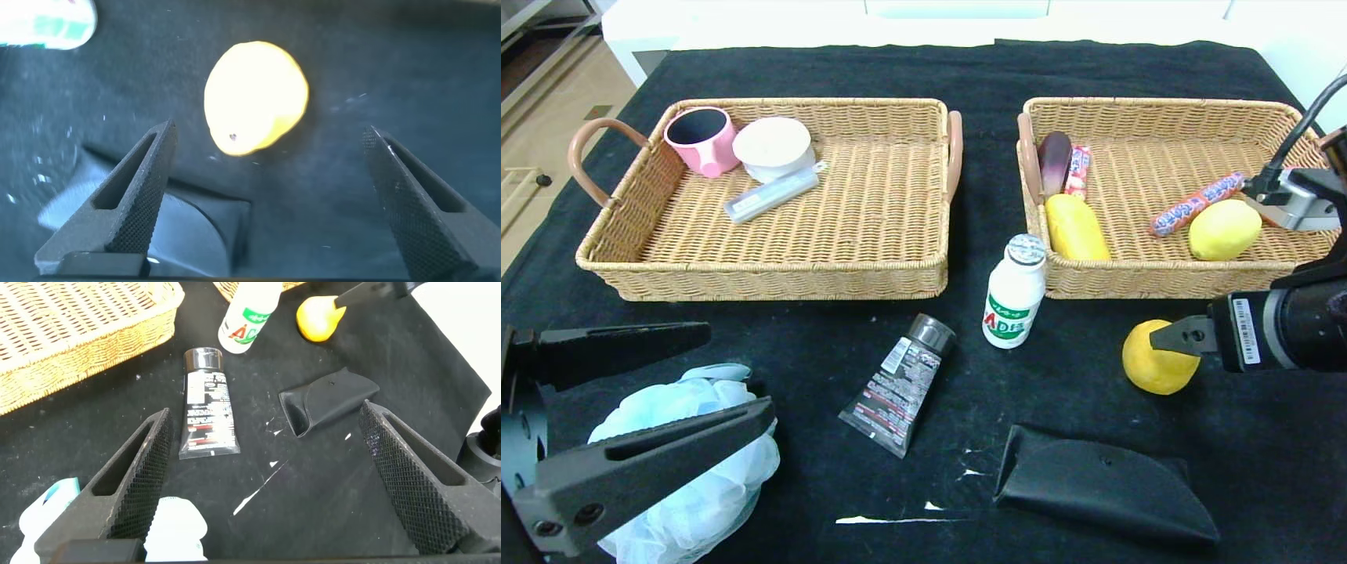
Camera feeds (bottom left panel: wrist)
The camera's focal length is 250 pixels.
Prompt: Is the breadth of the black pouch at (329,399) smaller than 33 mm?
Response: no

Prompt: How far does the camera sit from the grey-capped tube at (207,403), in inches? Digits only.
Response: 11.7

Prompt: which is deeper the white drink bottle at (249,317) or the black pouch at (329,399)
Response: black pouch

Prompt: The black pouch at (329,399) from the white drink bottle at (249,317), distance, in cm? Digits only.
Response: 16.6

